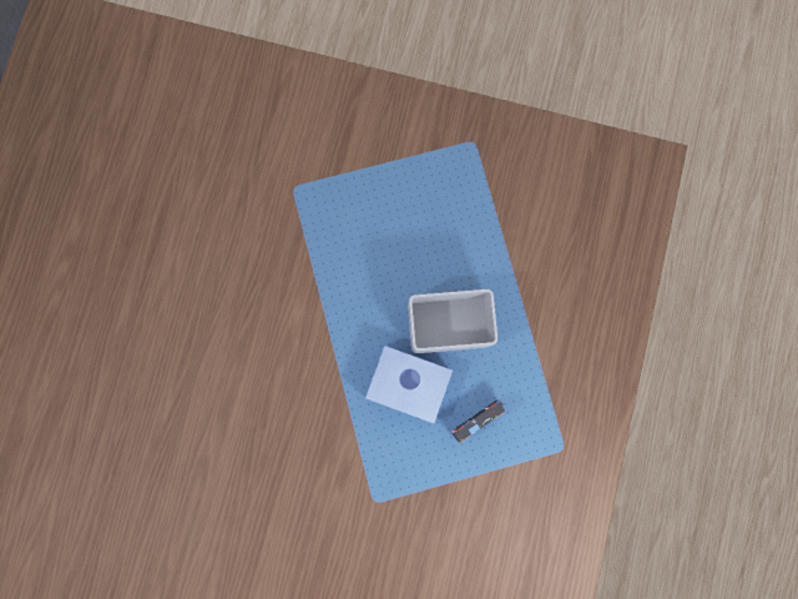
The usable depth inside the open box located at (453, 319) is 2.7 inches.
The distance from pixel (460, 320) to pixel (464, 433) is 6.8 inches.
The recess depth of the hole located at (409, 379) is 1.0 inches.
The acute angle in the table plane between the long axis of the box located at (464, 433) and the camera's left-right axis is 34°.
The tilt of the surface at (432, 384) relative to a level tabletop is 0°.
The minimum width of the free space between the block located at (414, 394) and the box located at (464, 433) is 1.2 inches.
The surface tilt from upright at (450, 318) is 90°.
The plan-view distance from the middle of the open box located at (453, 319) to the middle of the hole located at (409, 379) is 4.1 inches.
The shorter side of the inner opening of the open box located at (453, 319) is 2.9 inches.
